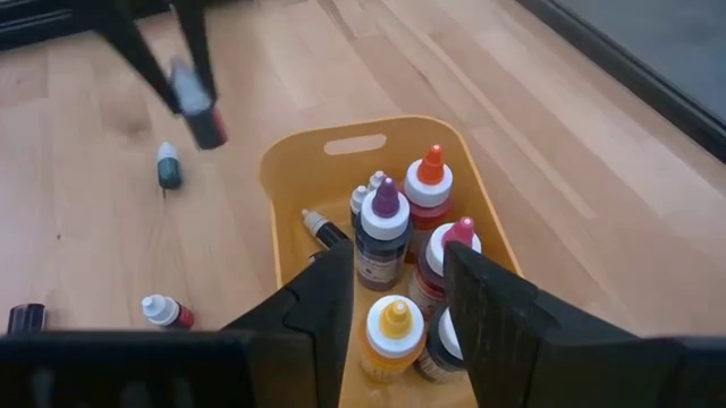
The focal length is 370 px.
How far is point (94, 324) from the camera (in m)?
0.27
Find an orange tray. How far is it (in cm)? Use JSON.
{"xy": [323, 160], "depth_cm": 27.8}
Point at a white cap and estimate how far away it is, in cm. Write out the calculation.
Position in the image: (391, 347)
Edges: (395, 295), (395, 357)
Span in pixels = 357 - 295 = 62 px
Physical span ≈ 2.8 cm
Depth = focal length * physical span / span in pixels = 370 * 2.8 / 62 = 16.7 cm
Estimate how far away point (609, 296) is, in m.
0.28
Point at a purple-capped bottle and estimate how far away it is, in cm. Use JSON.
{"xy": [383, 227], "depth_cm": 19.9}
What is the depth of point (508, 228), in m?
0.31
